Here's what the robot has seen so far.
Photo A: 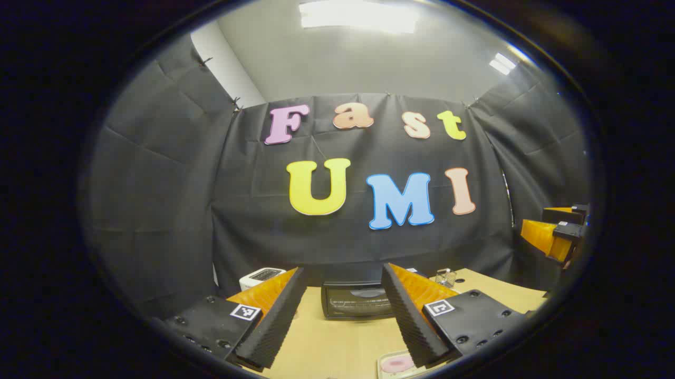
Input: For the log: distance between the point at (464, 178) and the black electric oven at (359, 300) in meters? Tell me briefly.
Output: Estimated: 0.984 m.
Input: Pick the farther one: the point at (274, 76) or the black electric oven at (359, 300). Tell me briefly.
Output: The point at (274, 76).
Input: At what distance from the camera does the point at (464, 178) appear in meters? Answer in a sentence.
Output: The point at (464, 178) sits about 0.850 m away.
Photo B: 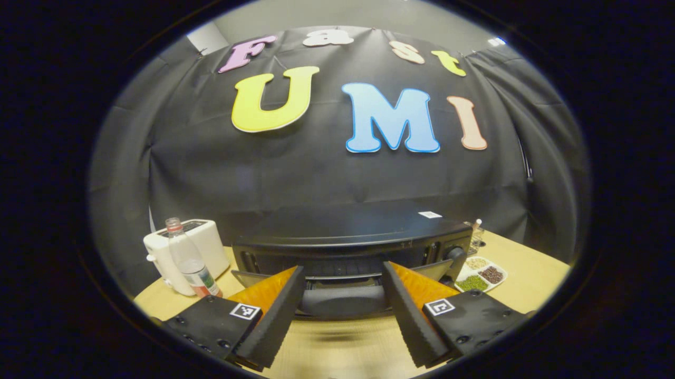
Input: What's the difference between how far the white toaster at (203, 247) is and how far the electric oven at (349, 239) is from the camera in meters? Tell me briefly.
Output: Roughly 0.105 m farther from the camera.
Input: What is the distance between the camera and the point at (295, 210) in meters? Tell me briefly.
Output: Looks like 0.389 m.
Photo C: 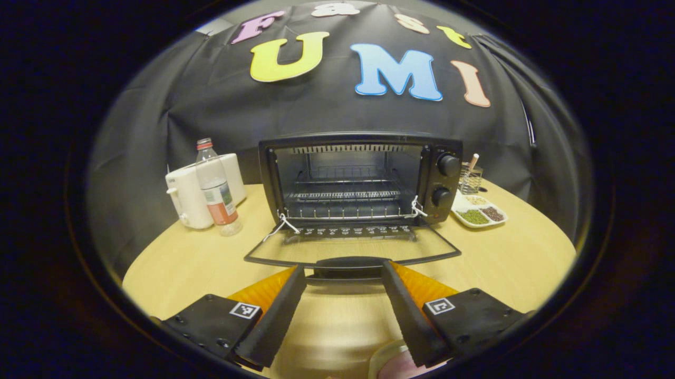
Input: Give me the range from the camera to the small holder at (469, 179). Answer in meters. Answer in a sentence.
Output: I'd say 0.407 m.
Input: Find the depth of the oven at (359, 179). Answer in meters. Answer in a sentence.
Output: I'd say 0.498 m.
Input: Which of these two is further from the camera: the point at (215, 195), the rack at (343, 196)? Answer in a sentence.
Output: The rack at (343, 196) is further away.
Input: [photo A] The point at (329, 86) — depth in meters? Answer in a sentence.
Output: It's 2.093 m away.
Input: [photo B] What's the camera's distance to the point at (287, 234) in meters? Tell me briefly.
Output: 0.228 m.
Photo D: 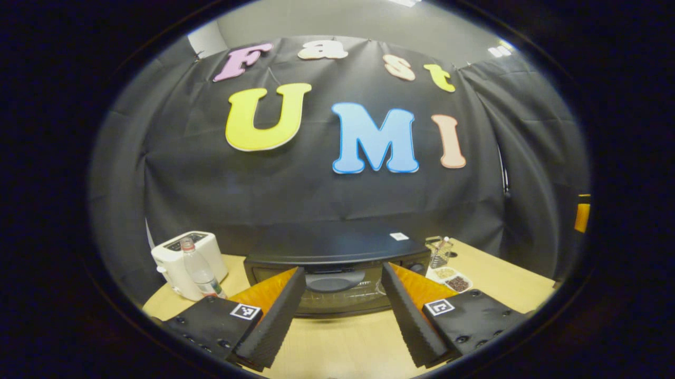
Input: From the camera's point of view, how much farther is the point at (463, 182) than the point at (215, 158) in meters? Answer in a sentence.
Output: It's 0.161 m farther away.
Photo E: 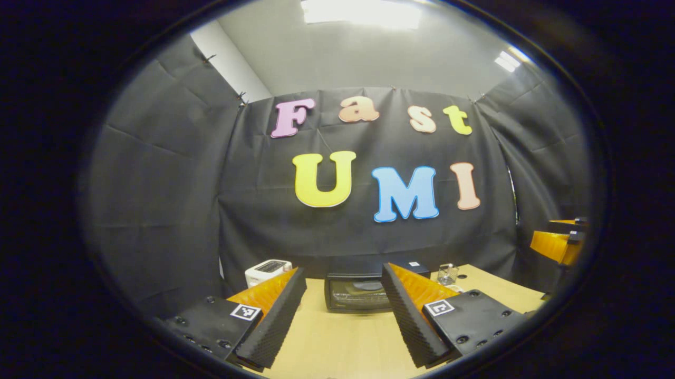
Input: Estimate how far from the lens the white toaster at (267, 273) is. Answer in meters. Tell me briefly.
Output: Somewhere near 0.546 m.
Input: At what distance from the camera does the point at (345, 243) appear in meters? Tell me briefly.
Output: Roughly 0.835 m from the viewpoint.
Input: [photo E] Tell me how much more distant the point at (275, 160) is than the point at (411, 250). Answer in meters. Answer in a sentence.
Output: My estimate is 0.189 m.
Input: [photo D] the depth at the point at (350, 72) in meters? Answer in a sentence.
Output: It's about 0.603 m away.
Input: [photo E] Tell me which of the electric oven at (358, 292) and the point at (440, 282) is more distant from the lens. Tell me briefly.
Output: Probably the point at (440, 282).
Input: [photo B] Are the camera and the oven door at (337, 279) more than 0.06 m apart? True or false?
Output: True
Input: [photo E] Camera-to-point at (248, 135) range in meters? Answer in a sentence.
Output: The camera is 1.022 m from the point at (248, 135).
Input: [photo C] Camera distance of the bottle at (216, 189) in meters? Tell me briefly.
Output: Approximately 0.281 m.
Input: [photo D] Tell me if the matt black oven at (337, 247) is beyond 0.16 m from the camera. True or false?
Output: True
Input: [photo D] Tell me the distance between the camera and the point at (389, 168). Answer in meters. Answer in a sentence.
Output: It's roughly 0.626 m from the lens.
